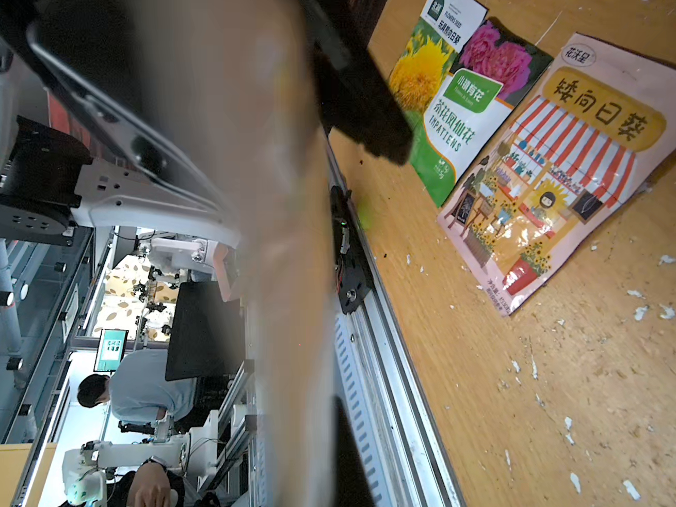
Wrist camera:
The range from the camera to the seed packet at (x=613, y=110) is 22.1cm.
The real-world width of the seed packet at (x=613, y=110) is close to 10.2cm.
